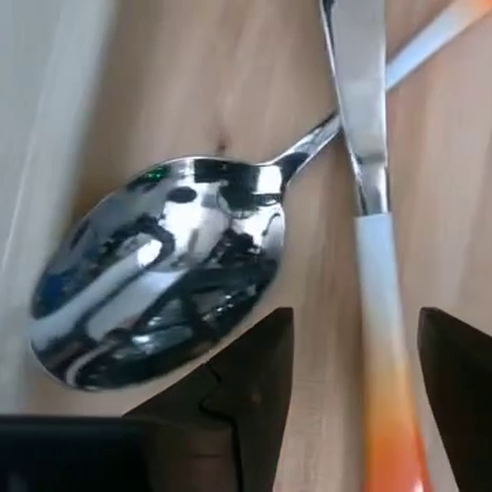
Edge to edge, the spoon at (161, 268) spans 42 mm.
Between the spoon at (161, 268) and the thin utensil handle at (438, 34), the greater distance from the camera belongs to the thin utensil handle.
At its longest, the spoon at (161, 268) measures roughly 72 mm.
